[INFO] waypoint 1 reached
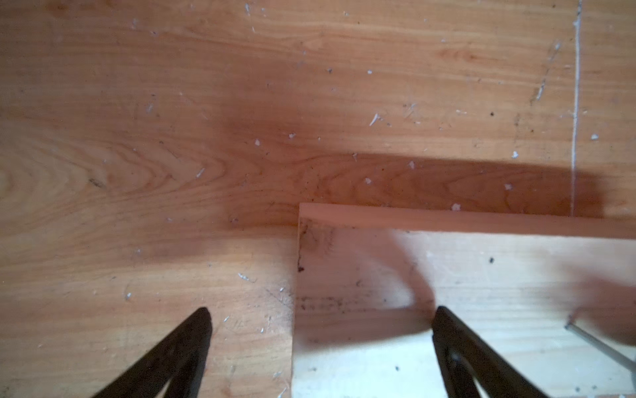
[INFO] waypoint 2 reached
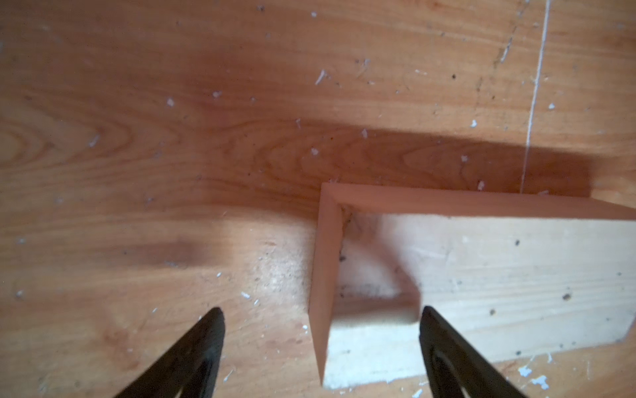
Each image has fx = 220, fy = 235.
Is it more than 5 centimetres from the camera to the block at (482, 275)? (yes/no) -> Yes
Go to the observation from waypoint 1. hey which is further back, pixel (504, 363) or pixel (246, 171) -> Pixel (246, 171)
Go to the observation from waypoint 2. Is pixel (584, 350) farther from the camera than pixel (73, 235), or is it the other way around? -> Pixel (584, 350)
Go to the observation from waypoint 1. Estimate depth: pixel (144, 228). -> Approx. 11.6 centimetres
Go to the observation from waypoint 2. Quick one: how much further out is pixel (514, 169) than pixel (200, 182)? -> Approx. 3.8 centimetres
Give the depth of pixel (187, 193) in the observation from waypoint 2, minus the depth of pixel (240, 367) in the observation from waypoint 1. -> -3.1 centimetres
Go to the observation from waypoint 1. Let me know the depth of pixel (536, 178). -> Approx. 13.6 centimetres
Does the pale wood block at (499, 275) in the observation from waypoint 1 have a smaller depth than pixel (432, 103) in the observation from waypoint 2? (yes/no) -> Yes
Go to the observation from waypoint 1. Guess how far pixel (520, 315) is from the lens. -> Approx. 9.8 centimetres
